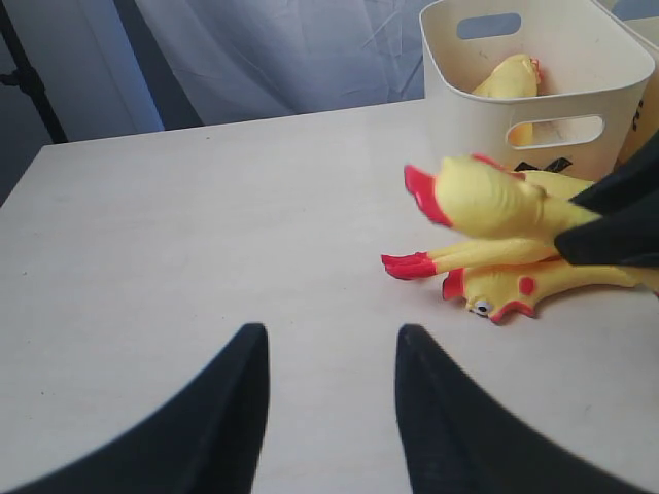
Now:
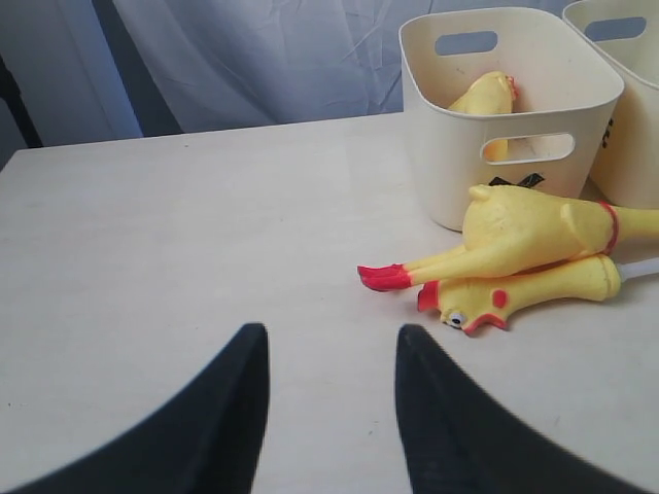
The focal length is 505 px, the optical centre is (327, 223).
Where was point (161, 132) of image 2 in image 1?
[182, 125]
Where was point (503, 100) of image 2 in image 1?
[527, 83]
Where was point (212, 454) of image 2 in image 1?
on the gripper
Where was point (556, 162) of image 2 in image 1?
[584, 145]
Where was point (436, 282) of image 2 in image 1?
[461, 270]
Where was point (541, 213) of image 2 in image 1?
[569, 198]
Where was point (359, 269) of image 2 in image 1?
[383, 257]
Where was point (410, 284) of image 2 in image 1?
[434, 272]
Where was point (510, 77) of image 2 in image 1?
[534, 60]
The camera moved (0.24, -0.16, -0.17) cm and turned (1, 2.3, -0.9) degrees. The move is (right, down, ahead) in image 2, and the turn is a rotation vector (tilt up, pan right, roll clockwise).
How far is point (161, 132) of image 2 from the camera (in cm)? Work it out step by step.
Same point in image 1: (182, 125)
Lens distortion: small
With the camera's turn undone = (182, 125) rotated by (-1, -2.3, 0.9) degrees = (162, 131)
Parallax in x = 162 - 161 = 1 px, too small to triangulate
Depth by eye ≈ 106.7 cm
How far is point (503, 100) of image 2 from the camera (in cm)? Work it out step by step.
Same point in image 1: (527, 83)
Lens distortion: small
With the camera's turn undone = (527, 83) rotated by (-1, -2.3, 0.9) degrees = (505, 97)
Parallax in y = 97 - 100 = -3 px, too small to triangulate
Depth by eye ≈ 57.4 cm
